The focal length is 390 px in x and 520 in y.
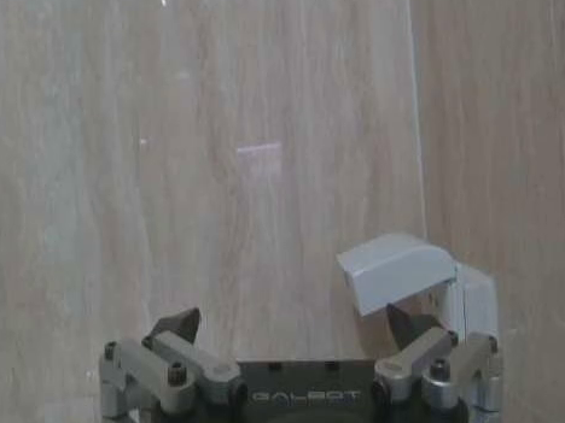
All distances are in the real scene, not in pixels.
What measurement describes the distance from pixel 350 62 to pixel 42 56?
41.4 centimetres

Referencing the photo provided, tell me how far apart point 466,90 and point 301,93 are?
0.212 m

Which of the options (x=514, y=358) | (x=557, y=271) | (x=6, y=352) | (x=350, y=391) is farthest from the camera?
(x=6, y=352)

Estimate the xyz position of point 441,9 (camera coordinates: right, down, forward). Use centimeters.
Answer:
(21.8, -20.9, 53.1)

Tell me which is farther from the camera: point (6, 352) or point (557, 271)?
point (6, 352)

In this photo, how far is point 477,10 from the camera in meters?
0.456

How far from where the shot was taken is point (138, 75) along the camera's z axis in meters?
0.519

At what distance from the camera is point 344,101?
21.15 inches

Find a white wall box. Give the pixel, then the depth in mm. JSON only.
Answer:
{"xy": [402, 270], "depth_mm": 400}

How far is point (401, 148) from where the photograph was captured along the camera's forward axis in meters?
0.538

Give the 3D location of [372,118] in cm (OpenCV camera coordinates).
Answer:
(12.4, -9.7, 53.8)

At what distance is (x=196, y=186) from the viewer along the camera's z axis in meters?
0.520

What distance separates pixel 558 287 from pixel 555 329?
0.032 metres

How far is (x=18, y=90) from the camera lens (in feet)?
1.663

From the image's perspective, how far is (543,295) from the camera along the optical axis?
1.283 feet

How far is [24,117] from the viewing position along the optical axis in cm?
50.7

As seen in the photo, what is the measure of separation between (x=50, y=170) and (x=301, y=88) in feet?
1.124

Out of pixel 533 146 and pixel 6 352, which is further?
pixel 6 352
